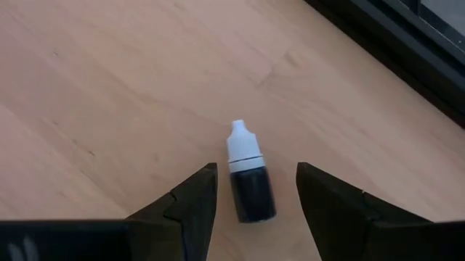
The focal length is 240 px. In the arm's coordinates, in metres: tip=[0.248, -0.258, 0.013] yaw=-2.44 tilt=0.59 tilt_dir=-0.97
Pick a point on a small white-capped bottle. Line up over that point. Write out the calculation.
Small white-capped bottle: pixel (248, 176)
Spot straight below the gripper: (254, 171)
Gap right in the image ~ -0.003 m
Gap up in the image ~ -0.002 m
Image right, in the arm's axes = (cos(yaw), sin(yaw)) = (cos(-2.44), sin(-2.44)) = (-0.764, -0.645)
Image up, in the arm's axes = (-sin(yaw), cos(yaw)) = (0.645, -0.764)
Move = gap right * image right + gap up * image up = -0.003 * (-0.764, -0.645) + (-0.002) * (0.645, -0.764) = (0.001, 0.003) m
Target = tip + move = (0.248, -0.258) + (0.001, 0.003) = (0.249, -0.255) m
Distance to move = sqrt(0.001**2 + 0.003**2) = 0.003 m
Lined up already (within 0.02 m)? 0.003 < 0.02, so yes
